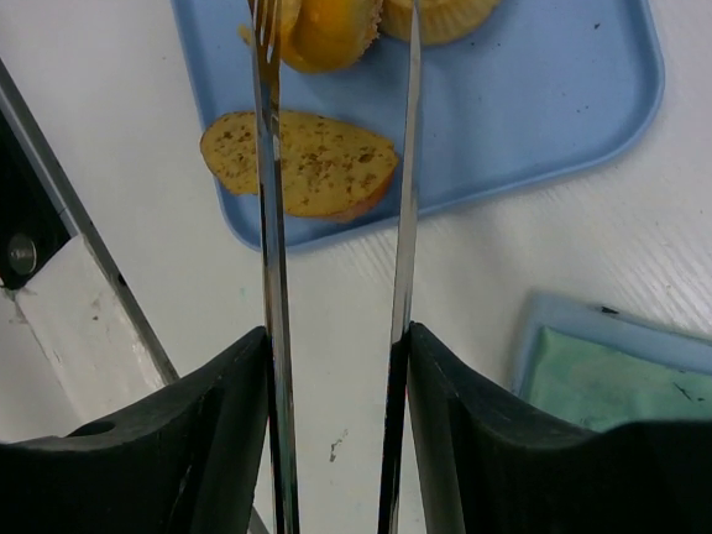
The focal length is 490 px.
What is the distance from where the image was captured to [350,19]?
7.50 inches

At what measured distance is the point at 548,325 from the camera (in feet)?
0.694

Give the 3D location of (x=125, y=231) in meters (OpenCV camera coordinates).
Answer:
(-0.152, -0.023, 0.321)

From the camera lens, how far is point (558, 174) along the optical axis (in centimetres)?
21.7

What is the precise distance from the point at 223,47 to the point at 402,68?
0.108 meters

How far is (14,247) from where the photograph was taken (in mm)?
353

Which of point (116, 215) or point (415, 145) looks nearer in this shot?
point (415, 145)

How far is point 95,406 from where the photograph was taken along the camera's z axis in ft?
1.131

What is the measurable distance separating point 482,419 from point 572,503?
0.109 feet

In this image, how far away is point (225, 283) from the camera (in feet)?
0.966

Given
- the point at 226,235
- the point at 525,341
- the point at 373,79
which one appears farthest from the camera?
the point at 226,235

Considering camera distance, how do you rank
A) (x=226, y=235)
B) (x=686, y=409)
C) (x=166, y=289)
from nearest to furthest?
(x=686, y=409) → (x=226, y=235) → (x=166, y=289)

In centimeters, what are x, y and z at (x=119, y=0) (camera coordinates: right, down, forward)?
(-14.9, -16.8, 30.6)

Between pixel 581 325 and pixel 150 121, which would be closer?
pixel 581 325

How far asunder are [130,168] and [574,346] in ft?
0.916

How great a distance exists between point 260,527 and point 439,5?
302 mm

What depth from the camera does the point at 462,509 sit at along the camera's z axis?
7.1cm

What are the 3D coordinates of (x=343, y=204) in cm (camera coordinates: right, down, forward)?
(-0.6, -2.7, 20.9)

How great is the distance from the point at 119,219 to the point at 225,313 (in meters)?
0.101

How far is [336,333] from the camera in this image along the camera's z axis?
269 mm

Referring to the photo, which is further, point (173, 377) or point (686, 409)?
point (173, 377)

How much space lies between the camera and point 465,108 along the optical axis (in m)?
0.230

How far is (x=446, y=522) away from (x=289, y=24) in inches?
7.32
